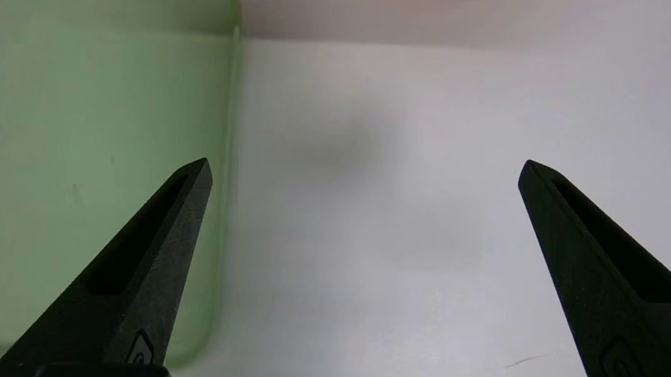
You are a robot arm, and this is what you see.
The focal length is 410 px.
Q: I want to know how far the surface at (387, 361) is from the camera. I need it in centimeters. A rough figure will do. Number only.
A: 26
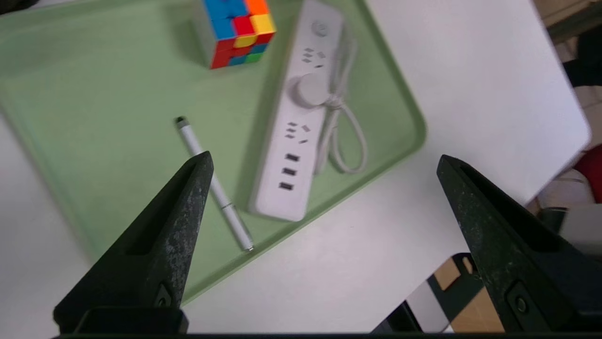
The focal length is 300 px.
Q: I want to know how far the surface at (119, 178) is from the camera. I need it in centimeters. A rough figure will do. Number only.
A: 26
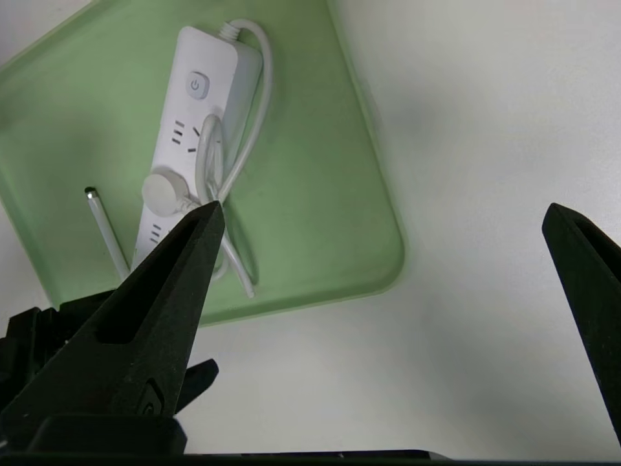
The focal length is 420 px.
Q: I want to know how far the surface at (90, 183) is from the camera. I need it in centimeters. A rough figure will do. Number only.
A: 40
